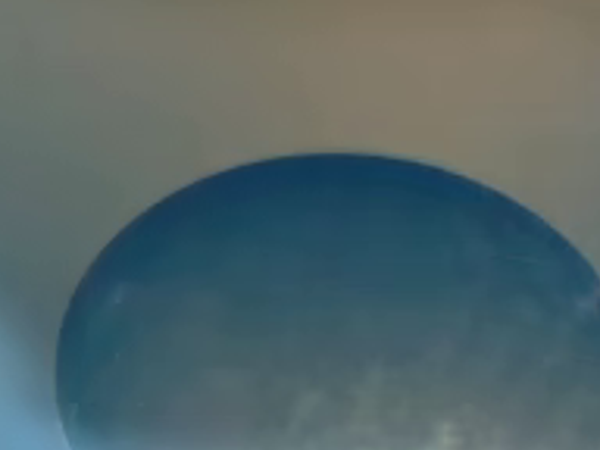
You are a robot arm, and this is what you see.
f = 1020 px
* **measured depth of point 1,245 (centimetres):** 7
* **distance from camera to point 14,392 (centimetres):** 8
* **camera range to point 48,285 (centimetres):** 7
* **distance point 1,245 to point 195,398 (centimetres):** 2
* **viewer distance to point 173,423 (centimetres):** 8
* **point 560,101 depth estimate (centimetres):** 6
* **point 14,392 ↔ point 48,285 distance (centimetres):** 1
